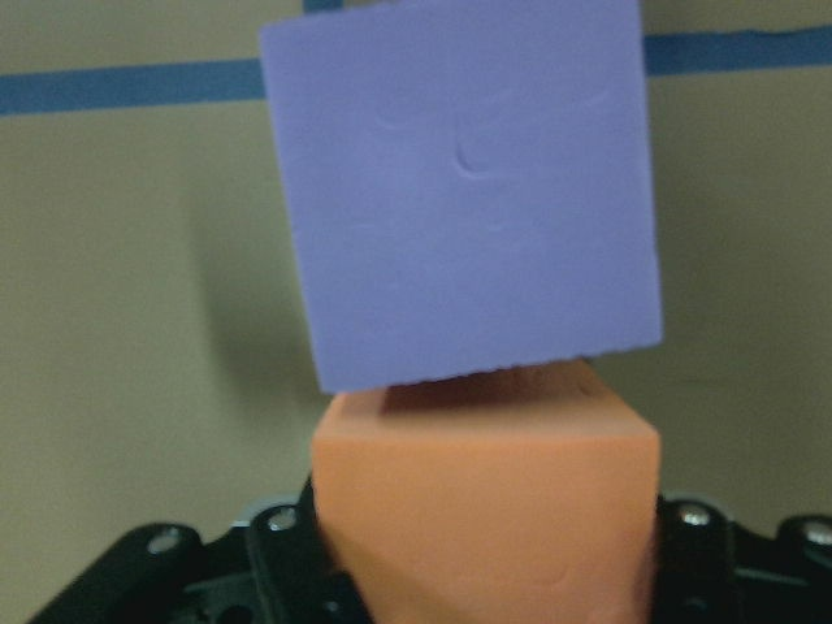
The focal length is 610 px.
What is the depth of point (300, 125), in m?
0.09
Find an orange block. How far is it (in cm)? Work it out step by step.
Position in the image: (489, 497)
Edges: (316, 492), (657, 492)
Size in the image = 657 - 316 = 341 px
True size ≈ 5.8 cm
Distance from the camera = focal length · true size / size in the image = 610 · 5.8 / 341 = 10.4 cm
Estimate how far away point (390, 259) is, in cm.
9.6
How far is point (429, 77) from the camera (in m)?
0.09
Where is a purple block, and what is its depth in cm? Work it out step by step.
Position in the image: (463, 150)
Edges: (288, 208), (647, 157)
Size in the image = √((647 - 288)² + (208 - 157)²) = 363 px
True size ≈ 5.6 cm
Distance from the camera = focal length · true size / size in the image = 610 · 5.6 / 363 = 9.4 cm
